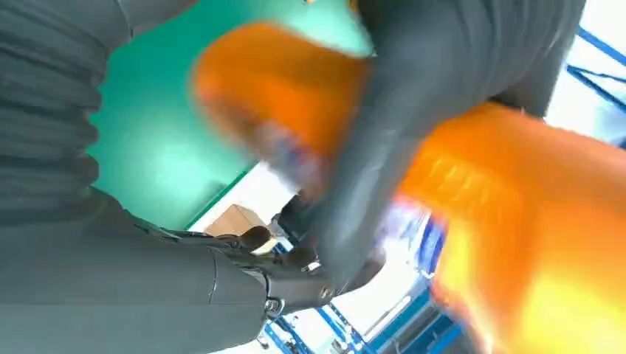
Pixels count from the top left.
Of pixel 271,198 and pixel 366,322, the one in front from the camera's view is pixel 271,198.
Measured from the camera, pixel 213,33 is 39.8 cm away.
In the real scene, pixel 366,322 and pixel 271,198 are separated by 416.9 cm, point to point.
